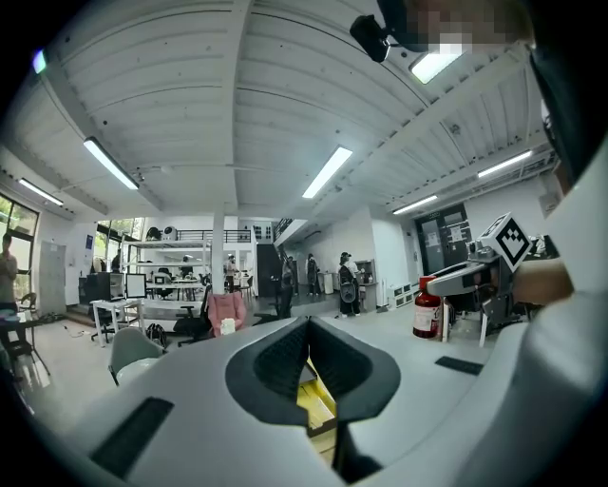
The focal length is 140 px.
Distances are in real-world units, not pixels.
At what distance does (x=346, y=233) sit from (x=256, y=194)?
9.458ft

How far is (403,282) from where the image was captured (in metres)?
3.782

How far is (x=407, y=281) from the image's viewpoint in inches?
152.18

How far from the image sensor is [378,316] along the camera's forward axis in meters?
2.948

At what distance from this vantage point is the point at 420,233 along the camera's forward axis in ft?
14.674

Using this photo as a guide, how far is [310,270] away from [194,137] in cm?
466.7

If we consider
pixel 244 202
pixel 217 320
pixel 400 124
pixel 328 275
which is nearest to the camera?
pixel 400 124

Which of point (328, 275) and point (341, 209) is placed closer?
point (341, 209)

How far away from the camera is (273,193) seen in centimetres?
303.0

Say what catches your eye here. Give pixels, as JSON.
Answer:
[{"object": "yellow box", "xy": [316, 404]}]

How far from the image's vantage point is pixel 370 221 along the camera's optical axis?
12.018ft

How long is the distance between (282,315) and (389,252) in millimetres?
3309

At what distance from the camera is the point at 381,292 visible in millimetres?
3405

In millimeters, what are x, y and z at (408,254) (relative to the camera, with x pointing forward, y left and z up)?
(4111, -3280, -312)

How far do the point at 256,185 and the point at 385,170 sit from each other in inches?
99.56

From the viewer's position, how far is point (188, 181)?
83.49 inches

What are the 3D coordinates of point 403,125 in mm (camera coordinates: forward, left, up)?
(1356, -1272, 1584)

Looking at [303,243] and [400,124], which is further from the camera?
[303,243]
